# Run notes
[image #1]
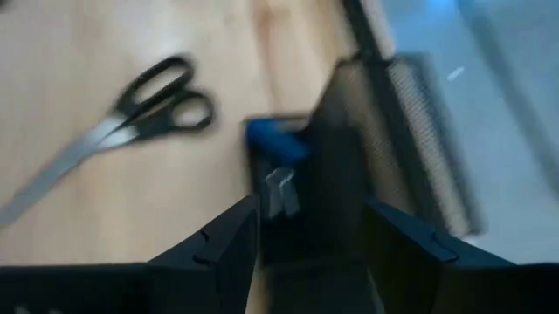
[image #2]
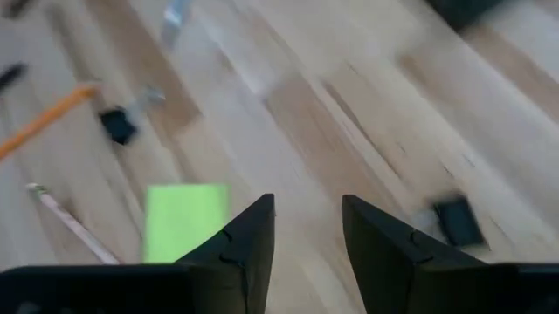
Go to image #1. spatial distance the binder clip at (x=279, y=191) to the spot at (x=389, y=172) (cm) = 10
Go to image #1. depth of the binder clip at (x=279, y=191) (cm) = 22
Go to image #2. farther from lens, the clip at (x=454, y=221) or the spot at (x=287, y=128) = spot at (x=287, y=128)
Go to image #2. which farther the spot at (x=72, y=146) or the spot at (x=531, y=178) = spot at (x=72, y=146)
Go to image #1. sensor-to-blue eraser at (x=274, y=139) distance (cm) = 21
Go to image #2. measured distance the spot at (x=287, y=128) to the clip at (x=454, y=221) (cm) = 12
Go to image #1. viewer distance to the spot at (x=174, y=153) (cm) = 23
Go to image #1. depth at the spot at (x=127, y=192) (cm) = 21
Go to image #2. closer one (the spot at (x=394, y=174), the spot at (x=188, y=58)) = spot at (x=394, y=174)
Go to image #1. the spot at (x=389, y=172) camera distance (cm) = 15
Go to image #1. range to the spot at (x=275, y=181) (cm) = 23
